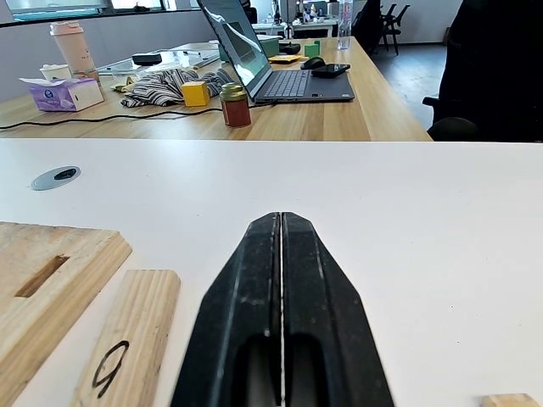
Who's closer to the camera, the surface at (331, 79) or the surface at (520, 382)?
surface at (520, 382)
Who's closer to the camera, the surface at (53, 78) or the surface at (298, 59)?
surface at (53, 78)
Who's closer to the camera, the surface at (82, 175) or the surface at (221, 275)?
surface at (221, 275)
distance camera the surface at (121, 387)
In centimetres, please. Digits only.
13.6
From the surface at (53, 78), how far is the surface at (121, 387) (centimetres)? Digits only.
96.1
